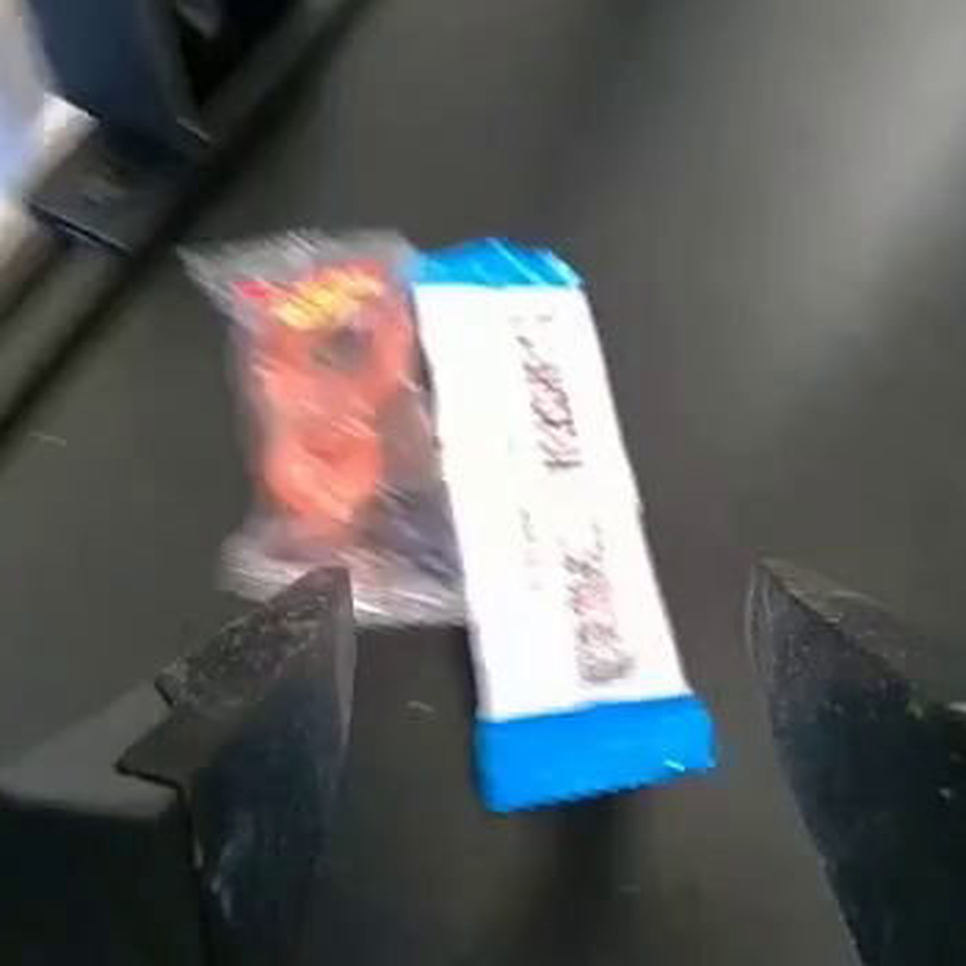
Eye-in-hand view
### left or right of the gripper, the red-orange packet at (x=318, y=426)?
left

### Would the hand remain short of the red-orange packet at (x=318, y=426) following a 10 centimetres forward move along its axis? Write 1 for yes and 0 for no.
0

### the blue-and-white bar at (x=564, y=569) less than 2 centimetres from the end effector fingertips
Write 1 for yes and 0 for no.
0

